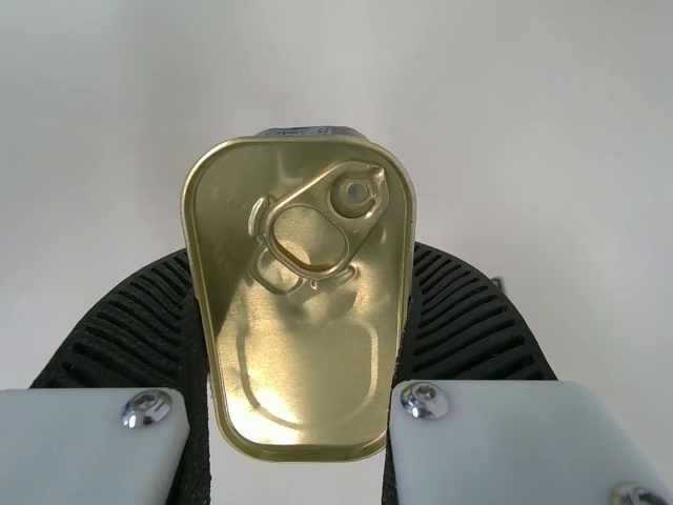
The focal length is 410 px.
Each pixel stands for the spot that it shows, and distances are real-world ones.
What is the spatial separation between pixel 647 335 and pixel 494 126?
0.601 feet

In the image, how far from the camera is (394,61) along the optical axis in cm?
30.0

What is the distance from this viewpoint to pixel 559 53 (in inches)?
11.78

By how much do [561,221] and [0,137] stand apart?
415 millimetres

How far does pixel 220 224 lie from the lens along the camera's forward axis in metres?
0.09

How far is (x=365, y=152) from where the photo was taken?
0.09 metres

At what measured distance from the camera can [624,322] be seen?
0.951 ft

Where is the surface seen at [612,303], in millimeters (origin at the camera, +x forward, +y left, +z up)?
(291, -196, -37)

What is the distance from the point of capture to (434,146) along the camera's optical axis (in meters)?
0.30

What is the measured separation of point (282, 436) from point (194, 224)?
0.06 meters

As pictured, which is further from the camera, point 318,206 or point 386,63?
point 386,63

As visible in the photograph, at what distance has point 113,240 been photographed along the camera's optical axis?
0.30 metres

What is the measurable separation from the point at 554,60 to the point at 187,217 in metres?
0.31

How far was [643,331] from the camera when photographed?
28.9cm

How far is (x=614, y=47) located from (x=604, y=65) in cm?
1.6

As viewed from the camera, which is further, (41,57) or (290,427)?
(41,57)

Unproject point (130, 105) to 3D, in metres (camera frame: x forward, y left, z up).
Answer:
(0.303, 0.153, 0.108)

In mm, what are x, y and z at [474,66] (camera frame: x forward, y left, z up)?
(299, -100, 135)

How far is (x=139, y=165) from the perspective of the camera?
0.30 metres

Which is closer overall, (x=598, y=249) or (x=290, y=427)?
(x=290, y=427)

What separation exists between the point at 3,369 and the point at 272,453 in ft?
0.95
